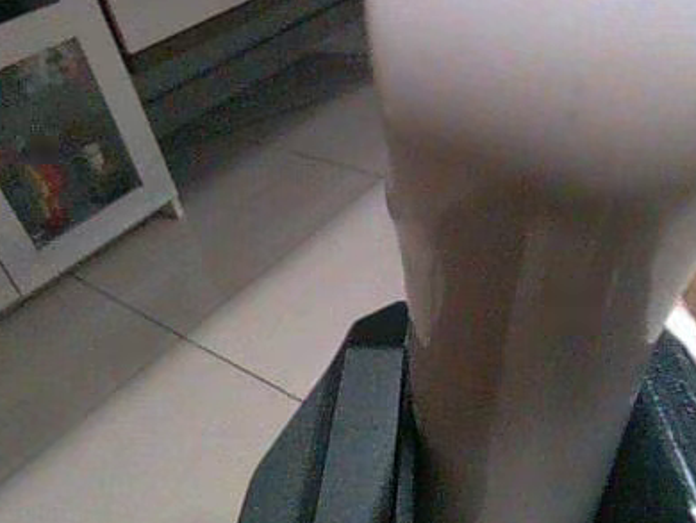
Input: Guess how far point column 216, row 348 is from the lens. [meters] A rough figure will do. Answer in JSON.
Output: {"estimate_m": 1.10}
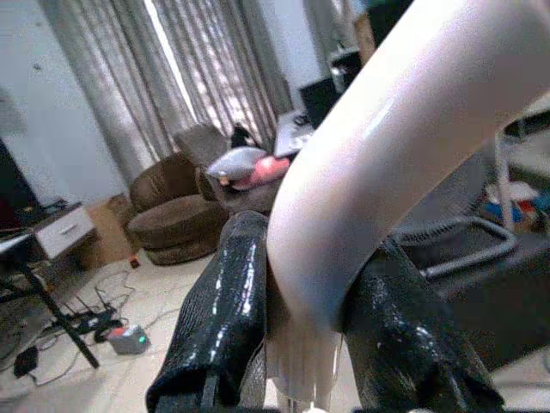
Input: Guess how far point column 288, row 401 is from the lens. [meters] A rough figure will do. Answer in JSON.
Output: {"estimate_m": 0.09}
